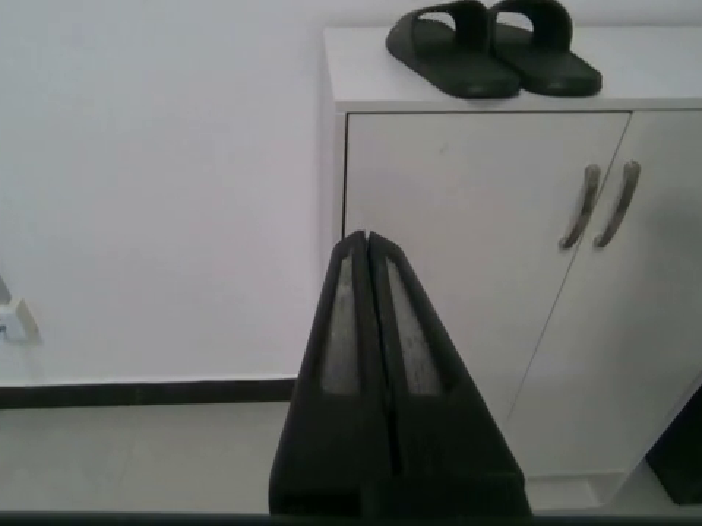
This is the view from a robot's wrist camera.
Prompt: What distance is the spot at pixel (104, 225) from the camera at in m? Answer in JSON.
Response: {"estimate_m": 0.70}

Prompt: I'd like the distance from the camera to the spot at pixel (480, 376). In m, please. Answer in JSON.
Response: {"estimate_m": 0.59}

Prompt: Please tell me whether the spot at pixel (89, 325) or the spot at pixel (571, 180) is farther from the camera. Answer in JSON.
Response: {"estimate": "spot at pixel (89, 325)"}

Prompt: What is the depth separation between the spot at pixel (341, 82) and the spot at pixel (111, 424), the farther of the two in m? Answer in JSON.
Response: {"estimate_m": 0.50}

